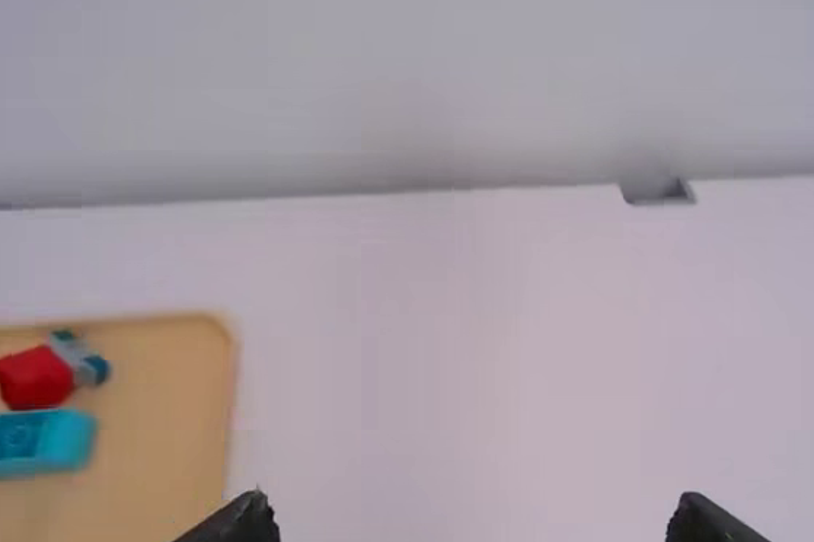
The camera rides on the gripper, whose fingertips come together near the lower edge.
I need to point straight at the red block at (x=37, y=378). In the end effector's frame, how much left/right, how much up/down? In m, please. Left: 0.264 m, then down: 0.112 m
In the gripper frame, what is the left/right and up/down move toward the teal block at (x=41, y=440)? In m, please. Left: 0.247 m, then down: 0.135 m
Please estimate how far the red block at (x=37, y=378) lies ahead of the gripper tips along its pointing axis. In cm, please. 22.4 cm
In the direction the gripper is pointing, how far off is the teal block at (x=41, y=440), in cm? 19.2 cm
